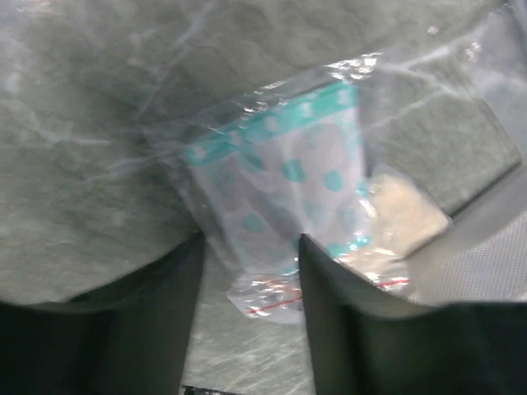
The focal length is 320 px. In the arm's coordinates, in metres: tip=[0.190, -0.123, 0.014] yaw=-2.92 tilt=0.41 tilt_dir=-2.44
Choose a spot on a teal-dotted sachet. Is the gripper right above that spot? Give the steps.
Teal-dotted sachet: pixel (278, 173)
Going straight down, the gripper lands at: (249, 237)
Offset right in the picture ≈ 0.011 m
Offset up in the picture ≈ 0.036 m
Picture right, in the arm's axes = (cos(yaw), sin(yaw)) = (cos(-2.92), sin(-2.92)) = (-0.976, -0.220)
Picture up, in the arm's axes = (-sin(yaw), cos(yaw)) = (0.220, -0.976)
Move = offset right · picture right + offset up · picture up = 0.011 · (-0.976, -0.220) + 0.036 · (0.220, -0.976) = (-0.003, -0.038) m
New position = tip + move = (0.190, -0.123) + (-0.003, -0.038) = (0.187, -0.161) m
Distance to move = √((-0.003)² + (-0.038)²) = 0.038 m
Lined up (within 0.02 m)? 0.038 ≥ 0.02, so no
